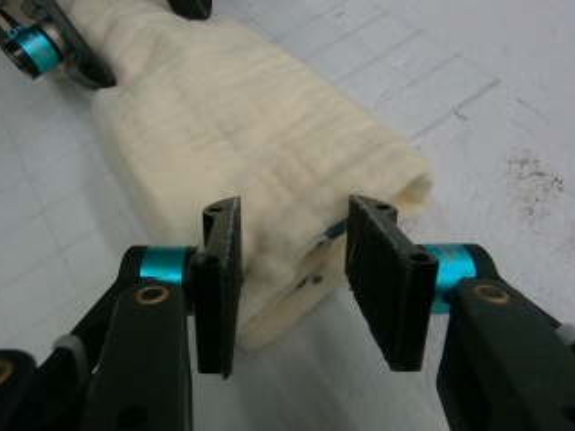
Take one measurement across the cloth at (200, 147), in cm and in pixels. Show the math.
Physical size: about 7.4 cm
Endpoints: (133, 198), (305, 69)
Size in pixels = sqrt((305 - 133)^2 + (198 - 69)^2) = 215 px
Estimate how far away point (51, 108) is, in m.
0.169
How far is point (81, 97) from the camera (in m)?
0.170
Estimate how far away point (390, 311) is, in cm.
7.2
